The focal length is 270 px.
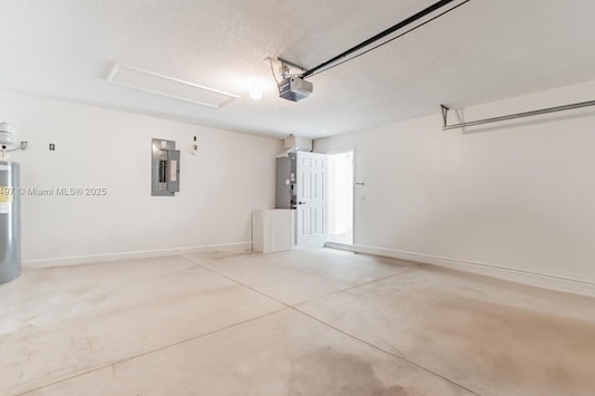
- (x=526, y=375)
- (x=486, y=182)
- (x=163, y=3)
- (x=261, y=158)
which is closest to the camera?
(x=526, y=375)

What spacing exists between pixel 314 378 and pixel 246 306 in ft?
4.26

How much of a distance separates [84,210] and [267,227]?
307 centimetres

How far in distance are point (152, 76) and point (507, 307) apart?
4.83 m

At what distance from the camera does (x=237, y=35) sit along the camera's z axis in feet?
7.90

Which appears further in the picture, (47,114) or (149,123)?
(149,123)

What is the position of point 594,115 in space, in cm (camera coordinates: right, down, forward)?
(362, -101, 294)

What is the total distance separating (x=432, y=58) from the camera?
2.66 metres

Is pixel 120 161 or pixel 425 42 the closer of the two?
pixel 425 42

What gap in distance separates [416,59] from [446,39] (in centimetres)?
39

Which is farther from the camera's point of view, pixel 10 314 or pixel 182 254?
pixel 182 254

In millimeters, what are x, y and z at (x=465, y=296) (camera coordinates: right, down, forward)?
(1968, 1140, 2997)

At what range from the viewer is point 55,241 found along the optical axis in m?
4.47

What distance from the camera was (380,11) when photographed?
2.00 meters

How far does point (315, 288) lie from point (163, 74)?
3.18m

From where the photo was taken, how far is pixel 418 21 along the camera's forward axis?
82.2 inches

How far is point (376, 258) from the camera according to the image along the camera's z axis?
201 inches

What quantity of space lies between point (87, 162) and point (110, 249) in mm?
1488

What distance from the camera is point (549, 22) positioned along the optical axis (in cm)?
202

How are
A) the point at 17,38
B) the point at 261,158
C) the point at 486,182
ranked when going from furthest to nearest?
the point at 261,158 > the point at 486,182 > the point at 17,38

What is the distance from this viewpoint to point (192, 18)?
2236mm

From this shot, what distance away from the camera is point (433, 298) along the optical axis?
2.95 m

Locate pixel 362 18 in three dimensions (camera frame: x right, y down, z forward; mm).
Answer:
(534, -1448, 2088)
